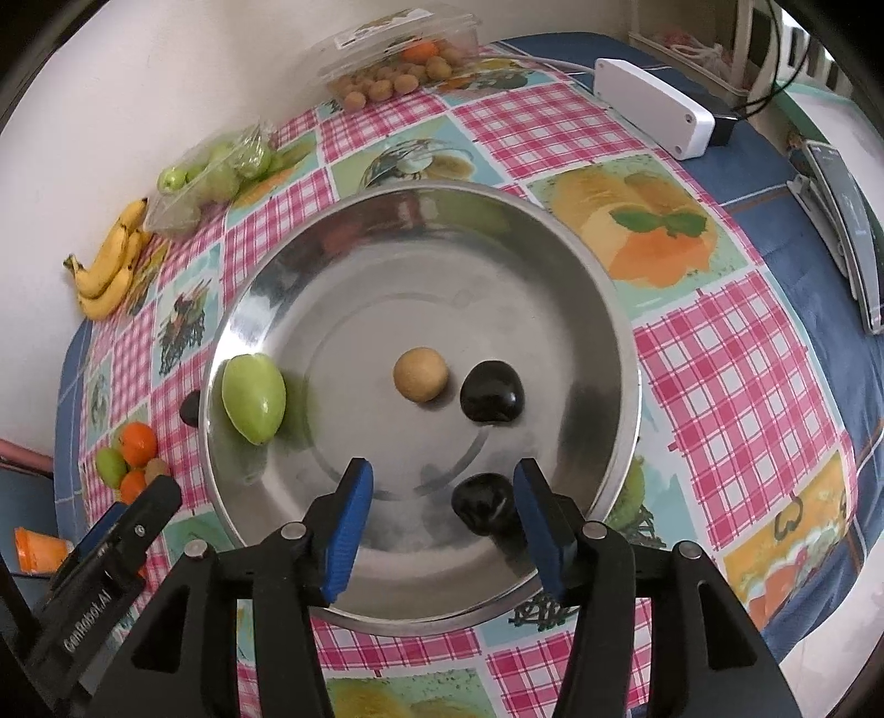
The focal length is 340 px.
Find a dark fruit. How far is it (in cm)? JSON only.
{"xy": [492, 395], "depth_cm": 13.9}
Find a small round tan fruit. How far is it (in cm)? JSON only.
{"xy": [419, 372], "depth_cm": 15.1}
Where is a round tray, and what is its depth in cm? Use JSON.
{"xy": [471, 273], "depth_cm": 18.1}
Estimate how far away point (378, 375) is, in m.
0.180
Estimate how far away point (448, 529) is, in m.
0.149
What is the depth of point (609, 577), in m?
0.056
